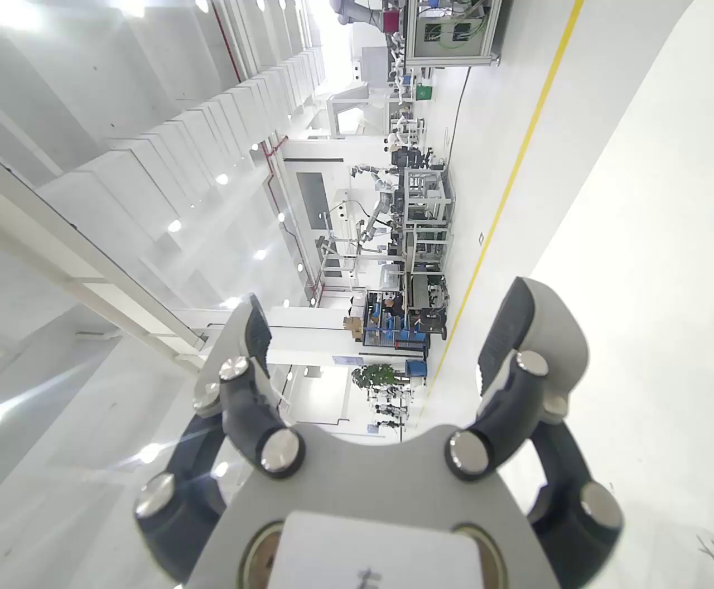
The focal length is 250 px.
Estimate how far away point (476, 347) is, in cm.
290.3
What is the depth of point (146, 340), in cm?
436.1
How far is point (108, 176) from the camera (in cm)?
272.7
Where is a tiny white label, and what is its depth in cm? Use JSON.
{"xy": [323, 551], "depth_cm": 4.3}
